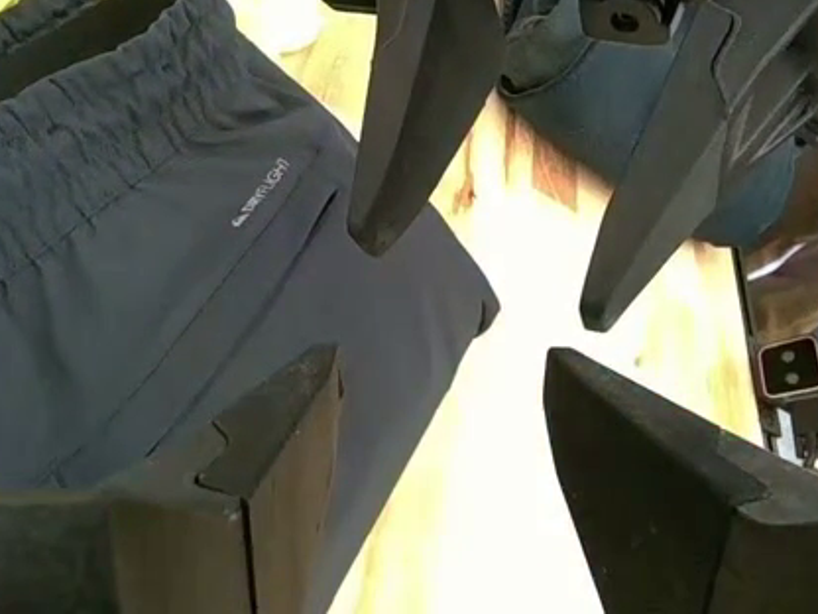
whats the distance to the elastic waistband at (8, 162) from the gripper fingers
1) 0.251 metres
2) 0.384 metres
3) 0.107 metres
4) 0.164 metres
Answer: 4)
